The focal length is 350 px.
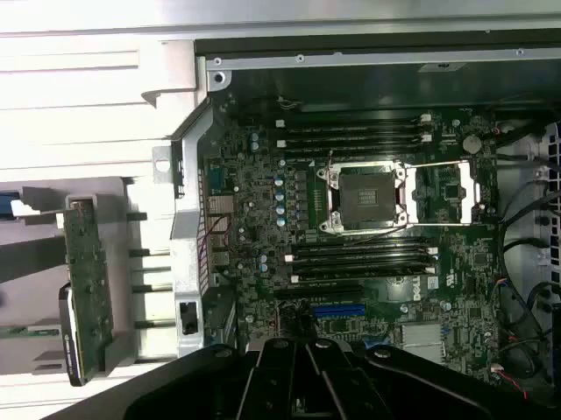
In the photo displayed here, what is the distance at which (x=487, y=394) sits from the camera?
8.1cm

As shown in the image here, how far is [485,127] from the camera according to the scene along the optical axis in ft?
1.19

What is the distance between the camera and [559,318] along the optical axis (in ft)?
1.08

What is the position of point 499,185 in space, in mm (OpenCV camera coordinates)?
(238, -31, 371)

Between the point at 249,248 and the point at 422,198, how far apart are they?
0.19 metres

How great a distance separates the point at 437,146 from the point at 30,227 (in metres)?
0.44

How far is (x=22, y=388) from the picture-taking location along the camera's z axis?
377mm

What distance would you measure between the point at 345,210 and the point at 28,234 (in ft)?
1.10

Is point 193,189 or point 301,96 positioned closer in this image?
point 193,189

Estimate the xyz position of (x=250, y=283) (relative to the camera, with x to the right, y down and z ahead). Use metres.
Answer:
(-0.031, 0.073, 0.361)

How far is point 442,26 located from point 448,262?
0.832ft

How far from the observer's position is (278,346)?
0.11 metres

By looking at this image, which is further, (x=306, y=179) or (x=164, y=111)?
(x=306, y=179)

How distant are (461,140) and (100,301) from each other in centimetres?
40.2

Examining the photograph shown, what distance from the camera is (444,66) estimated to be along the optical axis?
246mm

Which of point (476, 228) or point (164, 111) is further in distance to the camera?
point (476, 228)

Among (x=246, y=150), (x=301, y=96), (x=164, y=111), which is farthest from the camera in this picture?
(x=246, y=150)

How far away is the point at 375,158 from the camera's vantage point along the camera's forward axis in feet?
1.18

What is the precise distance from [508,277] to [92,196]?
0.43 m

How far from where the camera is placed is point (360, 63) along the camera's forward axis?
208 mm

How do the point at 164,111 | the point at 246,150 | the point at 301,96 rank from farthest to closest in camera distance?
the point at 246,150
the point at 301,96
the point at 164,111

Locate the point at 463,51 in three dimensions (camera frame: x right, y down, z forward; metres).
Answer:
(0.113, -0.100, 0.209)

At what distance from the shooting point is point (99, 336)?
327 millimetres
